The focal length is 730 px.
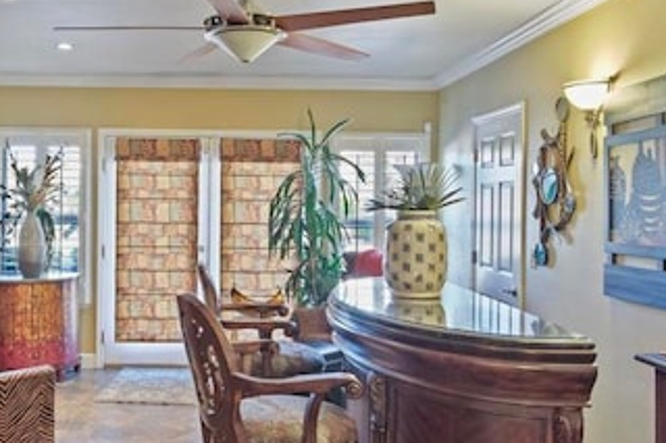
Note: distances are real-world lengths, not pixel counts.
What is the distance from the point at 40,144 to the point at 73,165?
0.35 m

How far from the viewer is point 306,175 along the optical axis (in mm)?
5242

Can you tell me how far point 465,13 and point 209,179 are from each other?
2.93 m

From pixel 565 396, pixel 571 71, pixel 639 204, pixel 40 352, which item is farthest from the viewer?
pixel 40 352

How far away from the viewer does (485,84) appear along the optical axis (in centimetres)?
543

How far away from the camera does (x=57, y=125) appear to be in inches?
240

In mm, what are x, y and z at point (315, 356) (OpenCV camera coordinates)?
(-98, 652, 3558)

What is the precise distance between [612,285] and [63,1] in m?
3.11

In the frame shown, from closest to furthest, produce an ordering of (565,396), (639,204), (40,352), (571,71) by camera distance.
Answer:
1. (565,396)
2. (639,204)
3. (571,71)
4. (40,352)

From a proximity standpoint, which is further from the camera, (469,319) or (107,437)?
(107,437)

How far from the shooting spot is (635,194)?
3443mm

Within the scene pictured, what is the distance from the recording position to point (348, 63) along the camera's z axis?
5.70m

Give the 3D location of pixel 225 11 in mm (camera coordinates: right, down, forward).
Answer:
(-440, -856, 2895)

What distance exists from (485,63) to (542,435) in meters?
3.65

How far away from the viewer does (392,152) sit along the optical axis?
6.63 metres

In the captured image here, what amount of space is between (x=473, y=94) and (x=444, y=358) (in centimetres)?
371

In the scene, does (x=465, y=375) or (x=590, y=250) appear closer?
(x=465, y=375)

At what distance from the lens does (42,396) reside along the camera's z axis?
3459mm

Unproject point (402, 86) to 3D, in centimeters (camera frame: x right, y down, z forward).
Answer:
(59, -120, 656)

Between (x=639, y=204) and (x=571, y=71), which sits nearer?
(x=639, y=204)

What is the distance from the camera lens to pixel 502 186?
16.7 feet

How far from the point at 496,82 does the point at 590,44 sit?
4.31 feet

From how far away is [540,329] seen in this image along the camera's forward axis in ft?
7.98
